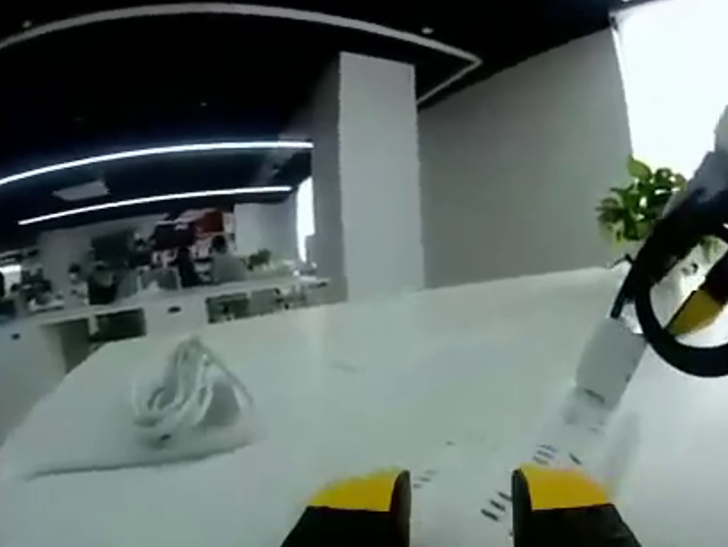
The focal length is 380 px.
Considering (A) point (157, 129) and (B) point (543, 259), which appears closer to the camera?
(B) point (543, 259)

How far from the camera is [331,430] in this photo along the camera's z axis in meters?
0.27

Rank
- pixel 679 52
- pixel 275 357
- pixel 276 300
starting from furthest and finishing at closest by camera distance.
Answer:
pixel 276 300, pixel 679 52, pixel 275 357

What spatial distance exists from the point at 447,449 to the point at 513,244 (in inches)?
110.98

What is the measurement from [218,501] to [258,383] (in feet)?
0.73

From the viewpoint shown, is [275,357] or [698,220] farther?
[275,357]

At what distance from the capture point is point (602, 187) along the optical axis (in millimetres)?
2098

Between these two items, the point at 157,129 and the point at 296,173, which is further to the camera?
the point at 296,173

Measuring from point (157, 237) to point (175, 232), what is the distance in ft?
0.83

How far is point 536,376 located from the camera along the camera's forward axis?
32.3 centimetres

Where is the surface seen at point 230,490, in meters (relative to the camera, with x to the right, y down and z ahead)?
(-0.088, 0.126, 0.191)

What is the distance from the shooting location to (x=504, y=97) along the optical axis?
272.5 cm

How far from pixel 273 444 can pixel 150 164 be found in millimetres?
5081

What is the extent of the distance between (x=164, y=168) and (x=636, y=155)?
511.1 cm

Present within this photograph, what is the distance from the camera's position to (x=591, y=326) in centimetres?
47.9

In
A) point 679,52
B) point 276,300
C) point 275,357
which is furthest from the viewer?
point 276,300

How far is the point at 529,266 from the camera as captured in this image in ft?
8.75

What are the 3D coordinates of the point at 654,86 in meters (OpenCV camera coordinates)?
(1.754, -1.270, 1.661)

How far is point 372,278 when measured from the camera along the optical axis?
9.013 ft

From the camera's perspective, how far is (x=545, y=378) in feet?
1.03

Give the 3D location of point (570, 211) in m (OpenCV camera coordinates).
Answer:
(1.418, -0.459, 2.325)

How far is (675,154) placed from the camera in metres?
1.62

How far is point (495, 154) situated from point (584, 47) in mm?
1172
